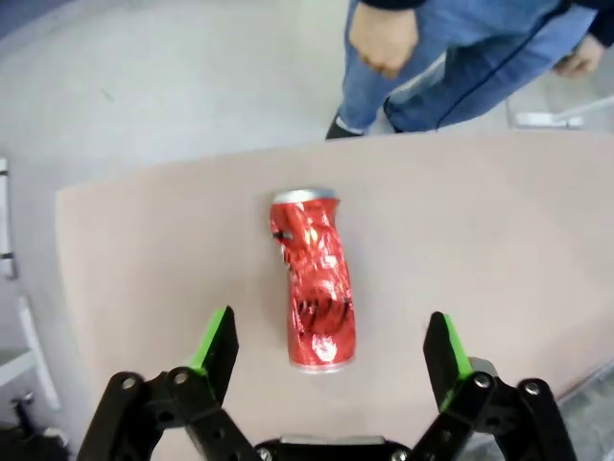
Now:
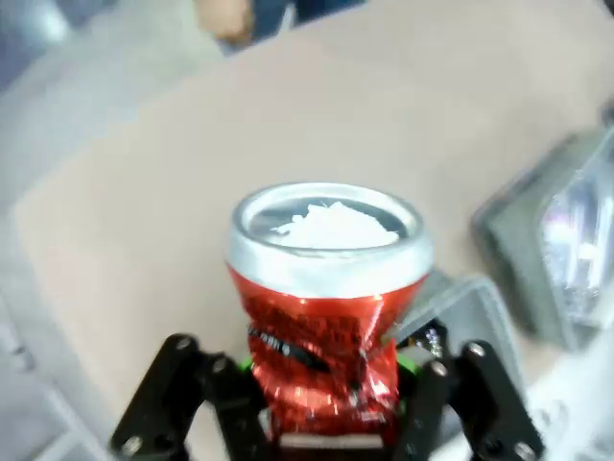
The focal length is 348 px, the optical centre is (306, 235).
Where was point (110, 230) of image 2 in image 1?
[185, 298]
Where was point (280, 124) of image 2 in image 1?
[440, 257]
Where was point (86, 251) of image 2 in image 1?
[143, 306]
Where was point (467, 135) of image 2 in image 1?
[583, 323]
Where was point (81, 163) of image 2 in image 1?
[170, 189]
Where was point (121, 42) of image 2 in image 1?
out of view
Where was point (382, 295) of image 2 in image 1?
moved
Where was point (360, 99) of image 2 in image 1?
[523, 257]
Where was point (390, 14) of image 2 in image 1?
[580, 164]
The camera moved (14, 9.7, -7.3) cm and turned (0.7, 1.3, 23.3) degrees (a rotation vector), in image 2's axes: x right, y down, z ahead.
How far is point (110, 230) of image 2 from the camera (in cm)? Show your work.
Same point in image 1: (185, 298)
Lens distortion: too large to triangulate
Depth ~ 34.6 cm
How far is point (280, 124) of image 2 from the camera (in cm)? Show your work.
Same point in image 1: (440, 257)
Lens distortion: too large to triangulate
Depth ~ 37.0 cm
